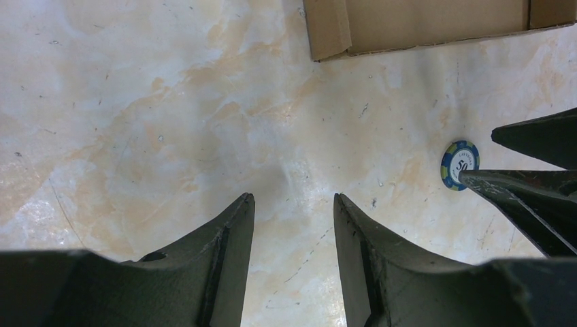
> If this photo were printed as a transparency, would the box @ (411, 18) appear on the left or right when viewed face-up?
right
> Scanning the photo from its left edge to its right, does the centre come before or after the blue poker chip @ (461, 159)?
before
